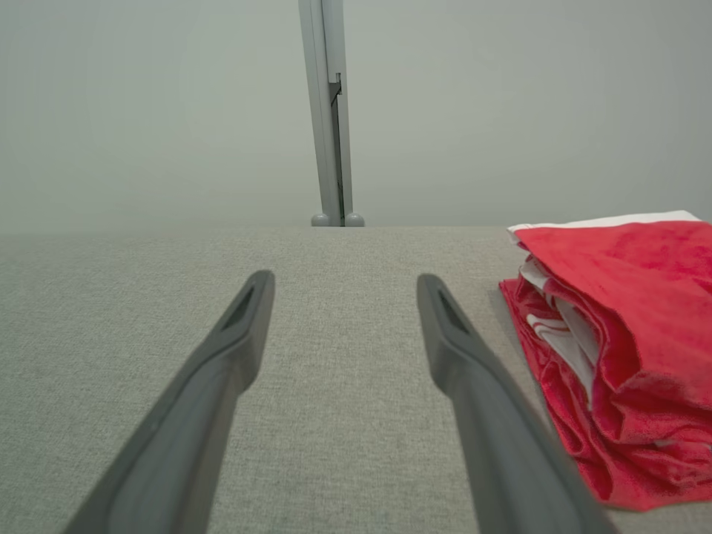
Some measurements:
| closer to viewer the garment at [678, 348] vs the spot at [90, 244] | The garment at [678, 348] |
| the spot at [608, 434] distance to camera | 17.4 centimetres |
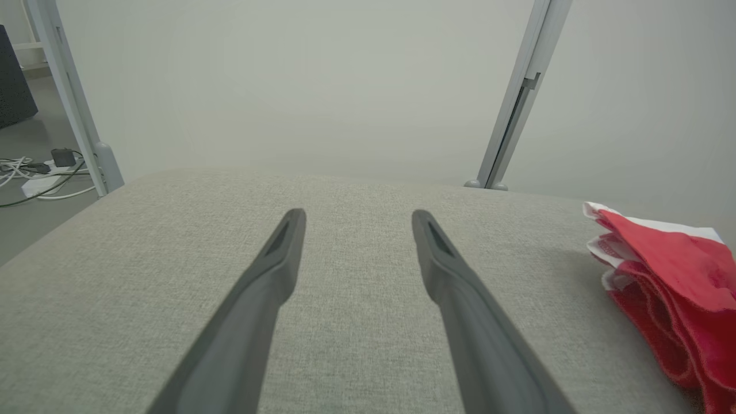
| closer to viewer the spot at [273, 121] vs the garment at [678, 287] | The garment at [678, 287] |
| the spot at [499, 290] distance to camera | 22.8 centimetres |
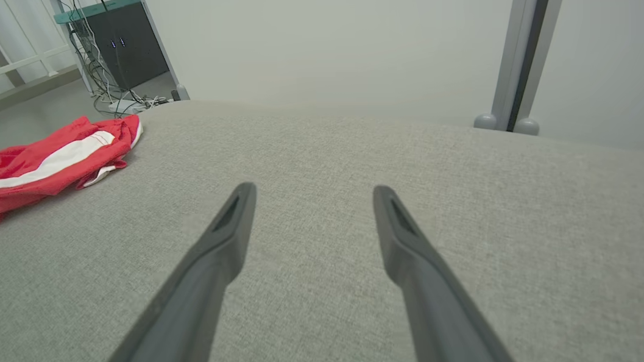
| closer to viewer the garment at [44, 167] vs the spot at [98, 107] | The garment at [44, 167] |
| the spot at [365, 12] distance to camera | 58.5 centimetres |
